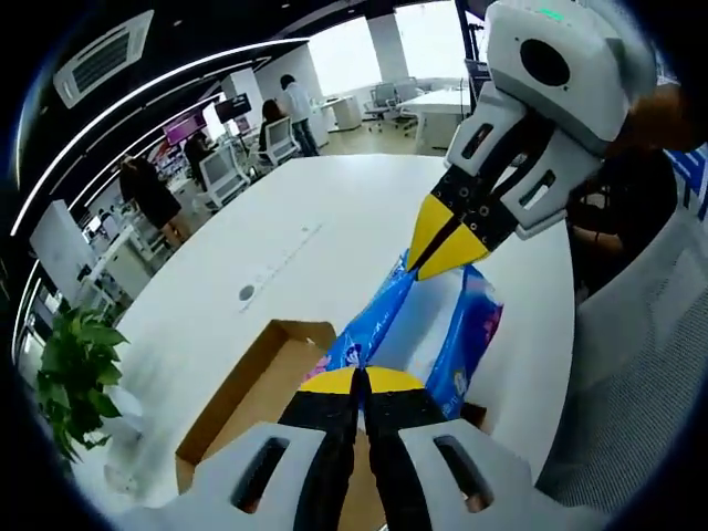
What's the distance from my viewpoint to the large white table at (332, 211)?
60.5 centimetres

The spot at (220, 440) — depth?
21.9 centimetres

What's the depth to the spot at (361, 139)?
357.9 centimetres

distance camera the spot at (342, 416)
6.4 centimetres

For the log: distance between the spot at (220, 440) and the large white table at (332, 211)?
56.8 centimetres

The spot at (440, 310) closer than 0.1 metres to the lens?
no

